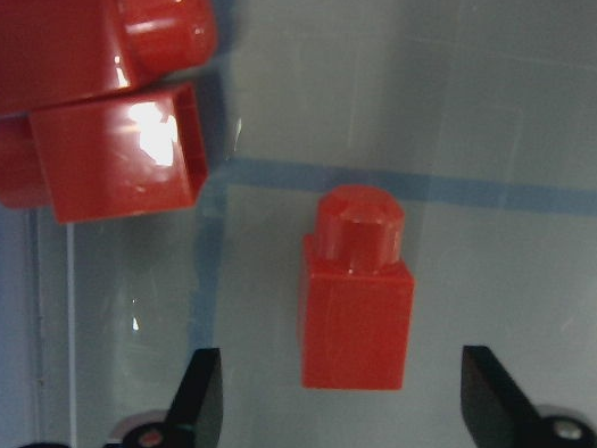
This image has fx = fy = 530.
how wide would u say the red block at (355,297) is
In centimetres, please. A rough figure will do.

Roughly 3 centimetres

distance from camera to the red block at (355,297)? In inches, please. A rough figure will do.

Roughly 6 inches

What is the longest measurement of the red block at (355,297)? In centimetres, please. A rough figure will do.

Roughly 6 centimetres

